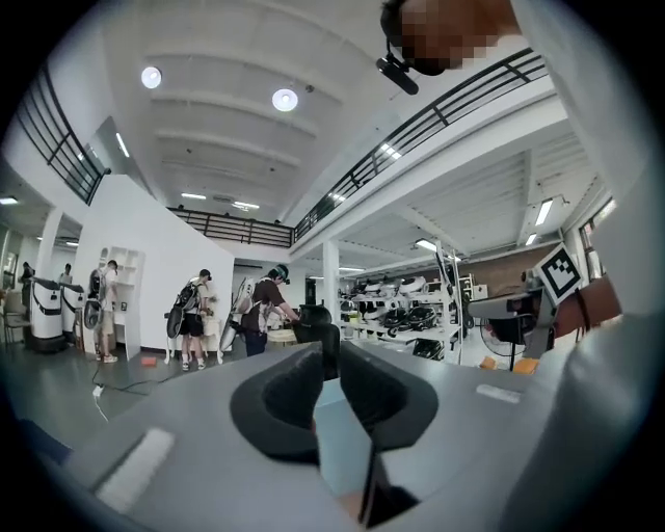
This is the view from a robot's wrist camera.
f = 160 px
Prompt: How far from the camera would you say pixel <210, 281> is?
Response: 2.60 metres.

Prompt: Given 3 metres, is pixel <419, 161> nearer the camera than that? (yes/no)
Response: Yes.

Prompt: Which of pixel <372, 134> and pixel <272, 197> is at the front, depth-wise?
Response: Pixel <372, 134>.

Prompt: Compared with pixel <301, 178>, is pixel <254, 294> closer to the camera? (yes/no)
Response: Yes.

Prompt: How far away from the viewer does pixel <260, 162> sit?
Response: 5.06 metres.

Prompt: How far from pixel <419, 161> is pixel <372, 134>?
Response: 3.93 metres.

